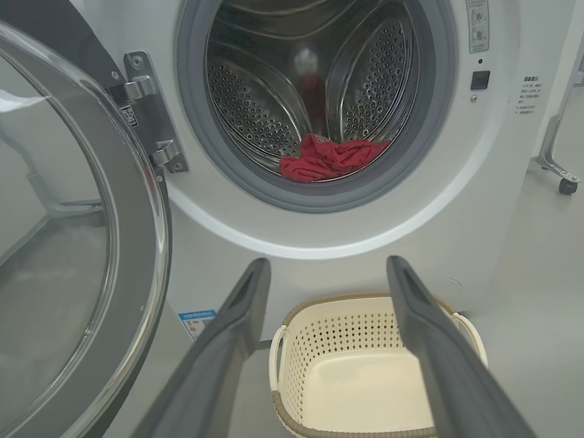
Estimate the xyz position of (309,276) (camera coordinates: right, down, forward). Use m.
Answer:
(0.028, 0.089, 0.470)

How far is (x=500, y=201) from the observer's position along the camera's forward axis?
40.0 centimetres

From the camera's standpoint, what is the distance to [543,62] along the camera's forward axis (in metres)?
0.299

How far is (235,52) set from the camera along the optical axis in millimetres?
594

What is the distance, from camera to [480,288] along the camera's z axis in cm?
50.3

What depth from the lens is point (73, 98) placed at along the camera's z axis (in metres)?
0.197

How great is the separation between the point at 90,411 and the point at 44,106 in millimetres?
214

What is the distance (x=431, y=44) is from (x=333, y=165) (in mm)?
208

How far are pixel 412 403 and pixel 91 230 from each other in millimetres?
480

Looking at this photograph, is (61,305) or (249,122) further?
(249,122)

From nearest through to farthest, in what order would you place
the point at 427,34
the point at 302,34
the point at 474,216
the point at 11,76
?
the point at 11,76 → the point at 427,34 → the point at 474,216 → the point at 302,34

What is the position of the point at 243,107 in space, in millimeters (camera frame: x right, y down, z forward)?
(-103, -236, 646)

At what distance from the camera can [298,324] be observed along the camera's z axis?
0.481 m

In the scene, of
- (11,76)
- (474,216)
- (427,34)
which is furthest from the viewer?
(474,216)

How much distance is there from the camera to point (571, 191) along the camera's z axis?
0.872m

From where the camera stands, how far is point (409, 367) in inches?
19.39

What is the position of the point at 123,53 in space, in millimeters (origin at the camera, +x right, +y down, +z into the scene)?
(-171, -168, 313)

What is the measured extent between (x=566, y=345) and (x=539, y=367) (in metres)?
0.081

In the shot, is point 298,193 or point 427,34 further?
point 298,193

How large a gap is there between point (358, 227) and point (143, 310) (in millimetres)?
287

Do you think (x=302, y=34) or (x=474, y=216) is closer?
(x=474, y=216)

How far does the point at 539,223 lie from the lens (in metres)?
0.773

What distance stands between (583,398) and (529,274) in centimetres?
28.1
